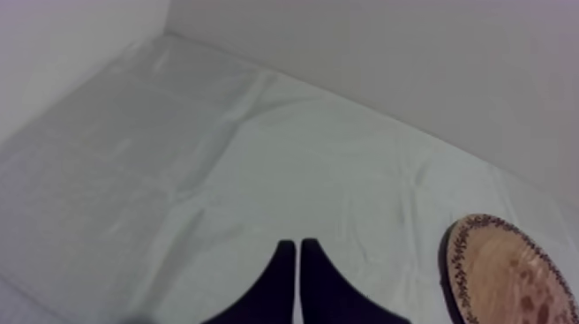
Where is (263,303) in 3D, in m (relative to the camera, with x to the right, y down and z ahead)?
(-0.006, 0.034, 0.076)

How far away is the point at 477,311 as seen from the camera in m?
0.330

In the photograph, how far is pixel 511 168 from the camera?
66.9cm

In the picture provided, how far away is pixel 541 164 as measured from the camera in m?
0.656

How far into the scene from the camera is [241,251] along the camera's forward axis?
326 millimetres

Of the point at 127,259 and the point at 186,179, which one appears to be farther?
the point at 186,179

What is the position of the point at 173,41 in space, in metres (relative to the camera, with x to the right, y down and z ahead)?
(-0.238, -0.249, 0.642)

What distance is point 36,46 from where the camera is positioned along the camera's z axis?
0.332 meters

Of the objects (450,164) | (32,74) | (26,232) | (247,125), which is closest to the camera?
(26,232)

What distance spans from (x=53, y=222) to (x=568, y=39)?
91.7cm

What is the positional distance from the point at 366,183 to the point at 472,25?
1.277ft

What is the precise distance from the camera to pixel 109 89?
460mm

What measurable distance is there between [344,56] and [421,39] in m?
0.155

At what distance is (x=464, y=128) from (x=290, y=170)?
0.433 m

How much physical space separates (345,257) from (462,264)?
0.165m

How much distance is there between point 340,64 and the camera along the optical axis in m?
0.640

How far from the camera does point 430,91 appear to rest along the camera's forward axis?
0.632 meters

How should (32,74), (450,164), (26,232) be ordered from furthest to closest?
(450,164) → (32,74) → (26,232)

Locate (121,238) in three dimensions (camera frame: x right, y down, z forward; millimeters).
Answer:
(-161, 73, 293)

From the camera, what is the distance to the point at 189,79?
547 millimetres

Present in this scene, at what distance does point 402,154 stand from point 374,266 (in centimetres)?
26.3

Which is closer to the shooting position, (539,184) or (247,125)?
(247,125)

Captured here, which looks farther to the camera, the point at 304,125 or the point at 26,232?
the point at 304,125
